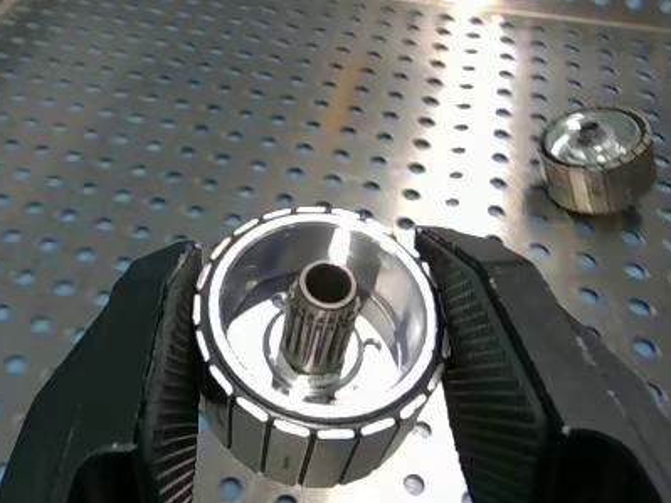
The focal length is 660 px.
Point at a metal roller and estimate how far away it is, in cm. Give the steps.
Location: (320, 350)
Edges: (304, 207), (337, 482)
Size in the image = √((337 − 304)² + (482 − 207)²) = 277 px
True size ≈ 3.8 cm
Depth = focal length × true size / size in the image = 660 × 3.8 / 277 = 9.1 cm
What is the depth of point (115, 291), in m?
0.082
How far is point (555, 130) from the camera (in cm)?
26.6
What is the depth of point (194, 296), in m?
0.090
